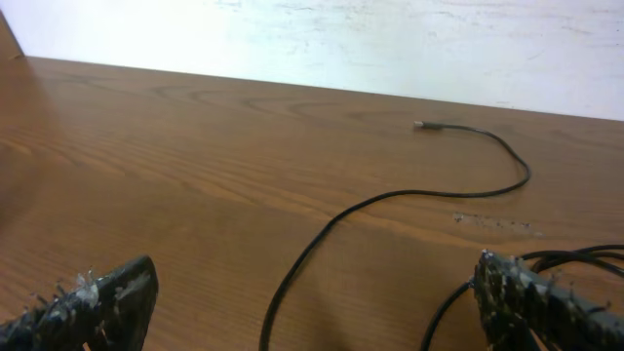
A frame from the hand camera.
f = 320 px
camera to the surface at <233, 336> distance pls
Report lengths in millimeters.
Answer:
The surface at <233, 336> sits about 230 mm away.
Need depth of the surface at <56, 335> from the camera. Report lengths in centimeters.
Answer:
Close to 6.0 cm.
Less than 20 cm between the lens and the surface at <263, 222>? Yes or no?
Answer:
No.
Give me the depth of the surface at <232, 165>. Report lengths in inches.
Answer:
It's roughly 15.9 in from the lens.
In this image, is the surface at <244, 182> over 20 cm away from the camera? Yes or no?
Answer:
Yes.
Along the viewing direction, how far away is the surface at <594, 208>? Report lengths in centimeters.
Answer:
Roughly 33.2 cm from the viewpoint.
